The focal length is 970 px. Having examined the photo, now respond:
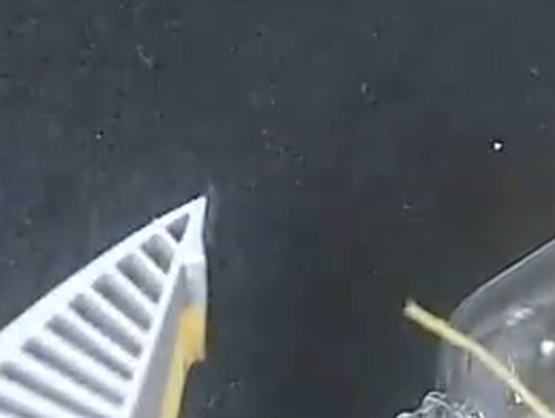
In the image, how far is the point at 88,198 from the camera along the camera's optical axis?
0.625ft

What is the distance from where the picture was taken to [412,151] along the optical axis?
209mm

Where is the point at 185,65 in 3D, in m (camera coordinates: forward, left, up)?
(0.203, 0.019, 0.030)

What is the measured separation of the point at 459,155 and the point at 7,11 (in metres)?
0.10

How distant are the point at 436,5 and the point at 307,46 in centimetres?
3.4

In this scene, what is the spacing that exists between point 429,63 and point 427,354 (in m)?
0.07

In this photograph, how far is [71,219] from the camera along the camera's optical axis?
0.19 metres

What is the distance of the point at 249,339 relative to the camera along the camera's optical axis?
19.0cm

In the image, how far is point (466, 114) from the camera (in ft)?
0.70

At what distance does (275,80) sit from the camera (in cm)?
20.7

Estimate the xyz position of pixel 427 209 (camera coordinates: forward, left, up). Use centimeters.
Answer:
(20.6, -3.2, 0.0)

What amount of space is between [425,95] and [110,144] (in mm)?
70

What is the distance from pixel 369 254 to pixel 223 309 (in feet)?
0.10

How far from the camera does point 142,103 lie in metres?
0.20

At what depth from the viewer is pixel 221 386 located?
0.19 metres

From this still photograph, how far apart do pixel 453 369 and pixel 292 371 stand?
3.3cm

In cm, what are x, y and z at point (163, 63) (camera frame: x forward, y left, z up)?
(20.2, 2.4, 3.0)

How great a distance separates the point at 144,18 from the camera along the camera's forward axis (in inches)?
8.04
